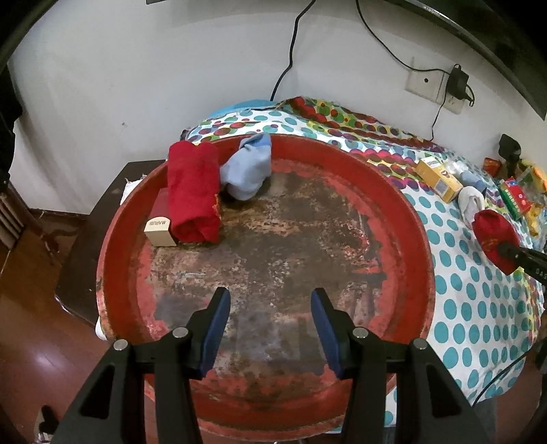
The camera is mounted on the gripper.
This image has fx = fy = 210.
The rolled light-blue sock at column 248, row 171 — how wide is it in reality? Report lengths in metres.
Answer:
0.046 metres
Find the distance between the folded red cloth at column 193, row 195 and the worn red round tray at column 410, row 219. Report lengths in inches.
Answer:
8.6 inches
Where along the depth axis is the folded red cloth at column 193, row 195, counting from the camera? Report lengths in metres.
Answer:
0.175 metres
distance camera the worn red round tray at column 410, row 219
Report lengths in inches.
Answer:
7.3 inches
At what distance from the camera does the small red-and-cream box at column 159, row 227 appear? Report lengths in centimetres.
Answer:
18.0 centimetres
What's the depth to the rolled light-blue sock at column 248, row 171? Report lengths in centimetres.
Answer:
20.7 centimetres
